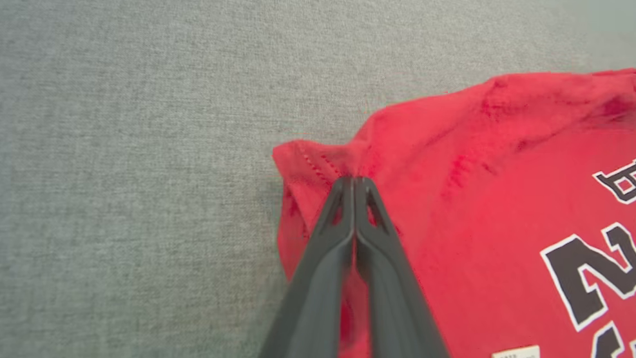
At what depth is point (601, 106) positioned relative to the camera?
0.650 feet

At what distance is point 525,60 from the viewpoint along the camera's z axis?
22.8 centimetres

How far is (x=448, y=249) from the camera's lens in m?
0.150

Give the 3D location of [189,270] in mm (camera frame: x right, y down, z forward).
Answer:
(-48, 35, 124)

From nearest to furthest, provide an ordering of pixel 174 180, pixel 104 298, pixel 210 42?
pixel 104 298 < pixel 174 180 < pixel 210 42

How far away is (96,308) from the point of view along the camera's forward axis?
11.3 cm

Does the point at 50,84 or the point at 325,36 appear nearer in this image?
the point at 50,84

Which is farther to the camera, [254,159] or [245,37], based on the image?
[245,37]

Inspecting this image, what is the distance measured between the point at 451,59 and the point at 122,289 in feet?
0.733

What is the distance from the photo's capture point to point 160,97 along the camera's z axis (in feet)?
0.489

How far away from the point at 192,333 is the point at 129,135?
0.281 ft

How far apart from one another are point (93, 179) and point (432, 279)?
0.151 meters

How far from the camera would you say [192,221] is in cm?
13.1

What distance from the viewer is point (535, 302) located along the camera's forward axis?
148mm

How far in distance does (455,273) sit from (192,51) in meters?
0.173

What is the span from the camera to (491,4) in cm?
26.2

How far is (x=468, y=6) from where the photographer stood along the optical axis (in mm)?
247

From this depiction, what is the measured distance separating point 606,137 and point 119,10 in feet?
1.098

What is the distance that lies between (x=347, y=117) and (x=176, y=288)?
0.111m

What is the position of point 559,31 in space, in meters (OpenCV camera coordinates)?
(0.233, -0.143, 0.271)

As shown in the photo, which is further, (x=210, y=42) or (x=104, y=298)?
(x=210, y=42)

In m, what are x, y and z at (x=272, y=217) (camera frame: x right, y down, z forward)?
(-0.019, 0.017, 0.138)

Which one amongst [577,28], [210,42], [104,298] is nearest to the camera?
[104,298]
